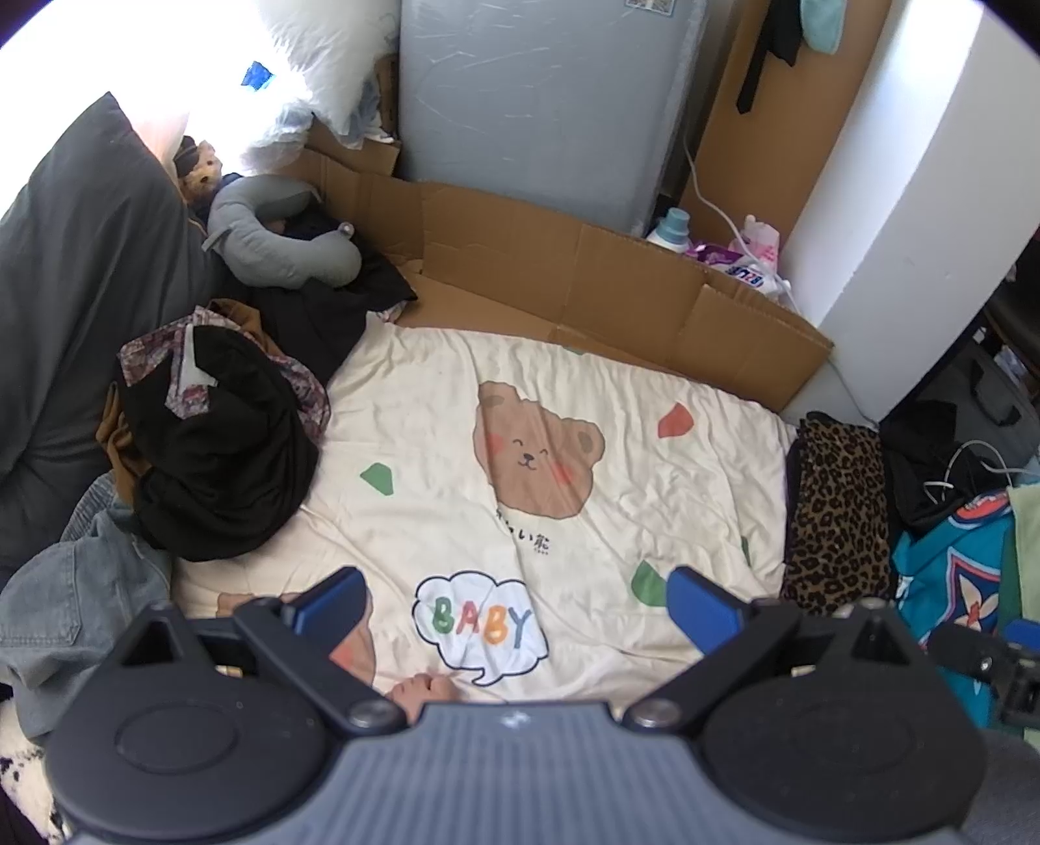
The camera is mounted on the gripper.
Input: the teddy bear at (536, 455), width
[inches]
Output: ~7.2 in
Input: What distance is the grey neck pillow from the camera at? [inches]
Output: ~24.3 in
